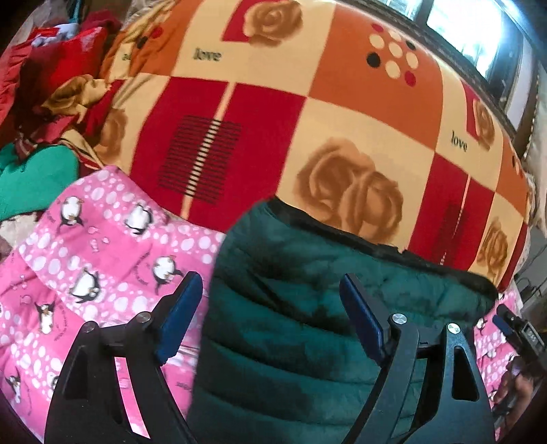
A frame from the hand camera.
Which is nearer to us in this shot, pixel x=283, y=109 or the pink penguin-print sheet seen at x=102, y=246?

Looks like the pink penguin-print sheet seen at x=102, y=246.

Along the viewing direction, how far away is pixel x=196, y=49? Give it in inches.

It's 10.7 inches away.

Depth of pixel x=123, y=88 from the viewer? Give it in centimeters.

Roughly 27.4 centimeters from the viewpoint.

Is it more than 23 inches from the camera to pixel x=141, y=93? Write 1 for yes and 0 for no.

0

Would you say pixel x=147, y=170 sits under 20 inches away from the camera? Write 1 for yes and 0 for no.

1

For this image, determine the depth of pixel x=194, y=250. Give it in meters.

I'd say 0.273 meters.

